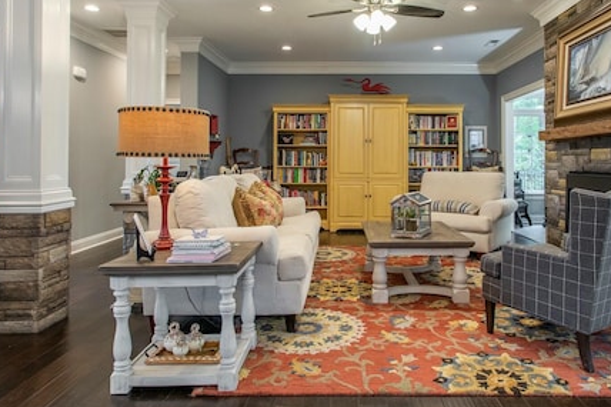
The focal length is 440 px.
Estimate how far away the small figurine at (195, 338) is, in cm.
216.1
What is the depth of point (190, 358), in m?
2.092
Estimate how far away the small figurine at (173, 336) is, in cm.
214.3
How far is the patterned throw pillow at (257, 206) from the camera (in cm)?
327.3
